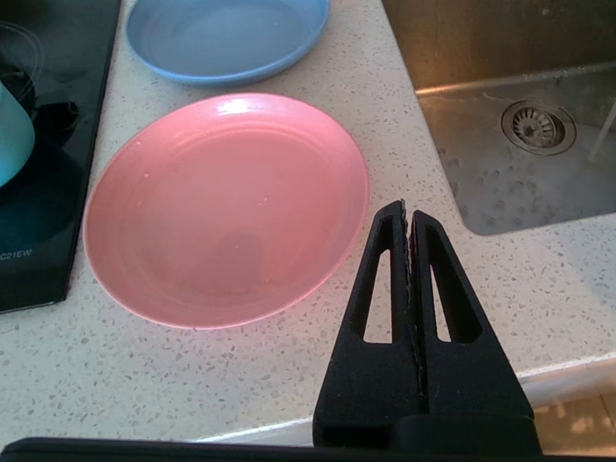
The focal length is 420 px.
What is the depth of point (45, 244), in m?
0.302
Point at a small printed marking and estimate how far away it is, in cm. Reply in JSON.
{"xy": [15, 255], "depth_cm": 29.9}
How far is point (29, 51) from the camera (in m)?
0.416
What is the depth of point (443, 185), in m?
0.334
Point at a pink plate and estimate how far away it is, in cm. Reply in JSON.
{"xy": [228, 205], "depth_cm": 31.7}
